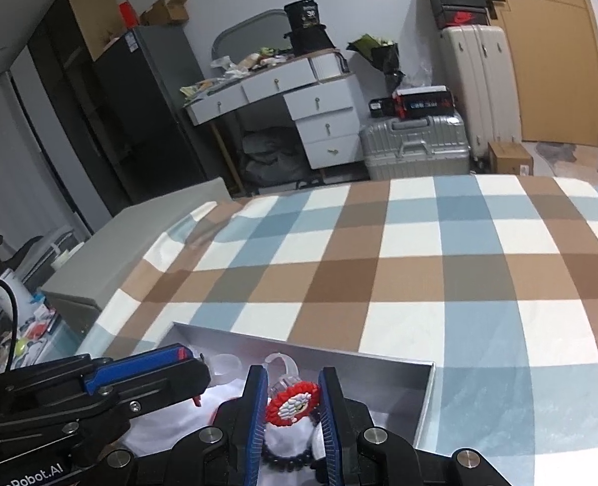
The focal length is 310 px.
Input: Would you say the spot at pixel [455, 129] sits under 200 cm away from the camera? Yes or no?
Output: yes
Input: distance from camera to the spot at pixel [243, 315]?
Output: Looks like 29.0 cm.
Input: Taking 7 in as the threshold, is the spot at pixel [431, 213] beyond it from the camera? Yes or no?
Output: yes
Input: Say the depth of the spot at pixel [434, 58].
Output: The depth is 147.3 cm.
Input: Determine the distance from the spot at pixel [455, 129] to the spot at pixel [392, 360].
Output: Straight line: 125.8 cm.
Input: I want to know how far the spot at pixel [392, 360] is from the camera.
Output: Approximately 12.8 cm.
